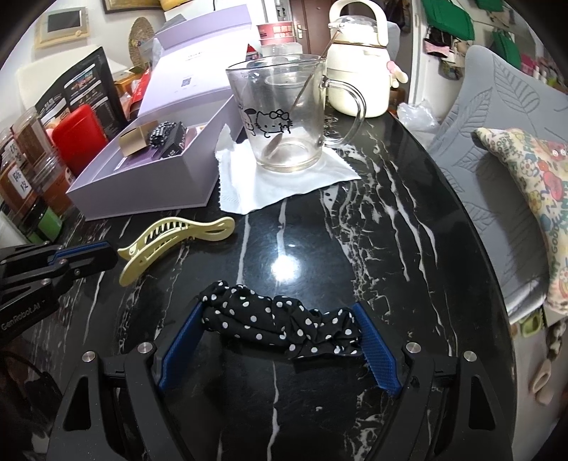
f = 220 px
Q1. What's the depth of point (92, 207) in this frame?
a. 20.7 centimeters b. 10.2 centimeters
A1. a. 20.7 centimeters

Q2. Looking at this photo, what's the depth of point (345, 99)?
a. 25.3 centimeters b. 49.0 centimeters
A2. a. 25.3 centimeters

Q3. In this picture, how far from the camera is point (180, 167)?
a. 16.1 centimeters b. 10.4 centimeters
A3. a. 16.1 centimeters

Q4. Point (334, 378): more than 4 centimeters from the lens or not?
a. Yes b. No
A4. a. Yes

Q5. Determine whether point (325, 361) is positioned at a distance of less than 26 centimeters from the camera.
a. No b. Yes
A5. b. Yes

